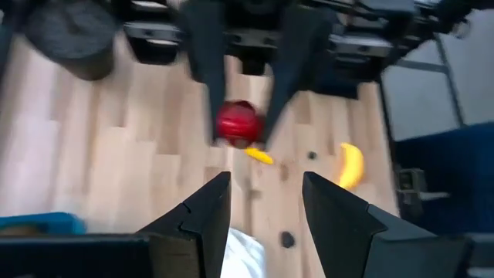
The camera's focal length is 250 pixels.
Is the strawberry seen at [237, 122] right of the gripper or left of it? Format: JSON Answer: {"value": "left"}
In the wrist camera's image, what's the vertical gap between the strawberry seen at [237, 122] and the gripper's pointing direction? Report lengths in centimeters. Format: JSON Count down as positive. Answer: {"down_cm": -2.4}
How far ahead of the fingertips is the strawberry seen at [237, 122], measured along the gripper's pointing direction? Report lengths in centimeters. Format: JSON Answer: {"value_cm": 1.6}
